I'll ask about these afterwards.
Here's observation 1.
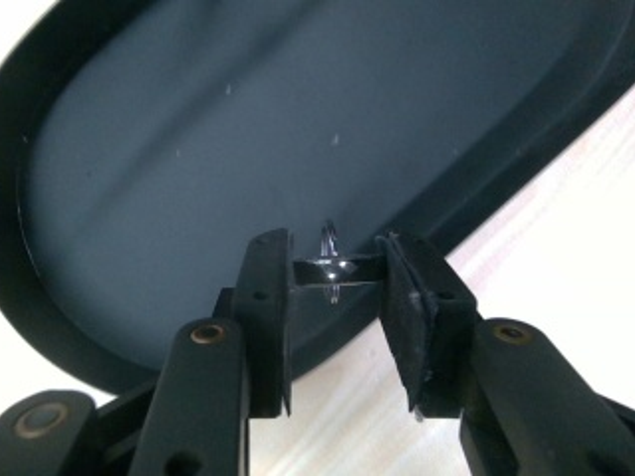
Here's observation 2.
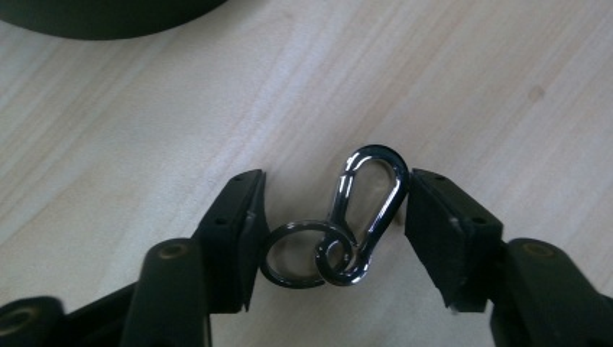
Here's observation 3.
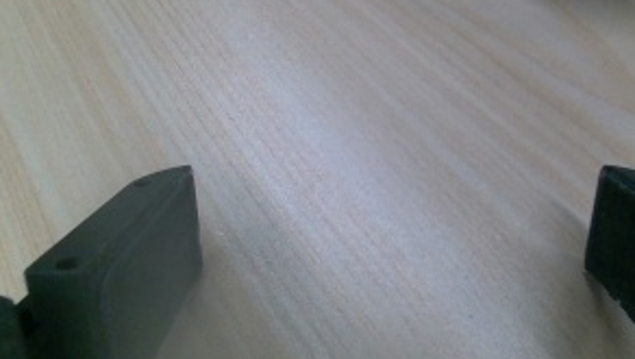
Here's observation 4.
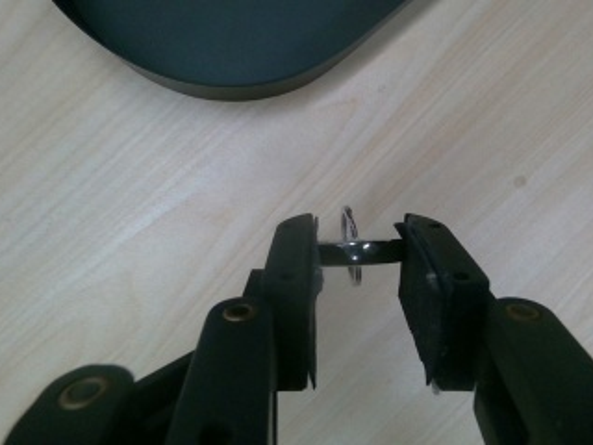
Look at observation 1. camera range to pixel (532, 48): 0.184 m
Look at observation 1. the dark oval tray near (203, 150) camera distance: 0.174 m
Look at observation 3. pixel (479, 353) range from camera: 0.092 m
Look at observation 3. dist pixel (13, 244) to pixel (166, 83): 0.051 m
